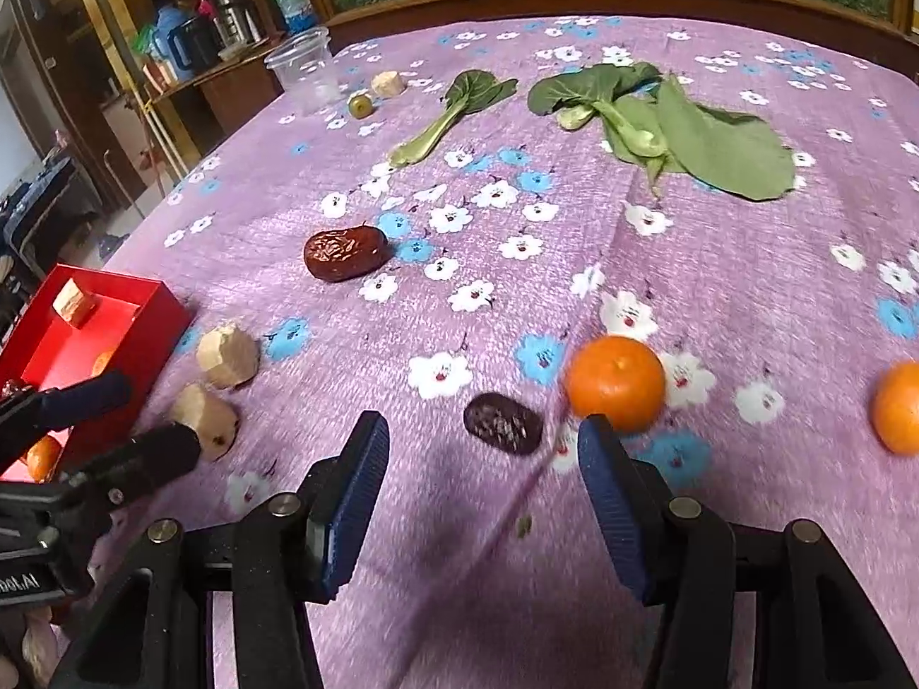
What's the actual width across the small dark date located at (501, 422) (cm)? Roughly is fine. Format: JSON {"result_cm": 2}
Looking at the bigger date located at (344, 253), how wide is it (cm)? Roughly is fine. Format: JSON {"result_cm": 3}
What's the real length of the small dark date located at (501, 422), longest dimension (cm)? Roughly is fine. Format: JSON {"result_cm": 3}
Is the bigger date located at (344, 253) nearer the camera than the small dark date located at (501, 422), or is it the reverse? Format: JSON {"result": "small dark date"}
